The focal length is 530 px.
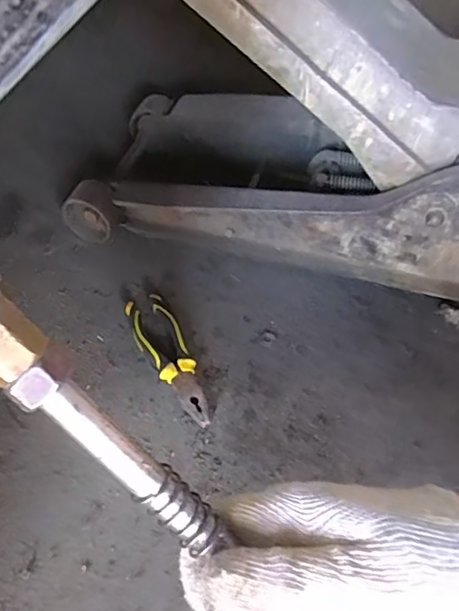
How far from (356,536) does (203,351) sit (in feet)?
1.51

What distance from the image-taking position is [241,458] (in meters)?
0.56

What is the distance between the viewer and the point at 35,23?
0.684 ft

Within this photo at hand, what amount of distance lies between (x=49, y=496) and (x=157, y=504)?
385 mm

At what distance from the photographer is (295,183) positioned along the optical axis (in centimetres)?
85.4

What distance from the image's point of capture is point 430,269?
694 millimetres

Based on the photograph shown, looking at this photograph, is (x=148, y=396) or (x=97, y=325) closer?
(x=148, y=396)

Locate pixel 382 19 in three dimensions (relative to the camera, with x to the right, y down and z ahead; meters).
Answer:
(0.152, -0.290, 0.600)

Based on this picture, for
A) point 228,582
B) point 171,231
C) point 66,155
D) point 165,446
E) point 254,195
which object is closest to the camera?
point 228,582

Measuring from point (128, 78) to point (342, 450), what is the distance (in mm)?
859

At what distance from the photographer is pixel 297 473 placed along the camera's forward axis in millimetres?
553

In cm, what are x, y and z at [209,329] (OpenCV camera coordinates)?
(-3.1, 3.6, 68.1)

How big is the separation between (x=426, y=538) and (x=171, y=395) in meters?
0.42

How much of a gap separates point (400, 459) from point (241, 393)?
0.18 meters

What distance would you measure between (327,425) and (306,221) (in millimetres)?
265

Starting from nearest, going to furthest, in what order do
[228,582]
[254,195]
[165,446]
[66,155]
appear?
[228,582] < [165,446] < [254,195] < [66,155]

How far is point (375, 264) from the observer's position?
2.338ft

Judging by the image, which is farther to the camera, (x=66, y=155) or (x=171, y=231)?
(x=66, y=155)

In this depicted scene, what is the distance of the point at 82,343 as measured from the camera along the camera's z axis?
65.6 cm

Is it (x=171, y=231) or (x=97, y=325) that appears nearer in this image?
(x=97, y=325)

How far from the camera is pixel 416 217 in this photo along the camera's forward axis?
0.65 m

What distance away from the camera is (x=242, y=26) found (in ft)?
1.88

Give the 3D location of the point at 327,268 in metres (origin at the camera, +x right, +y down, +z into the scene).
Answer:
(0.123, -0.042, 0.722)
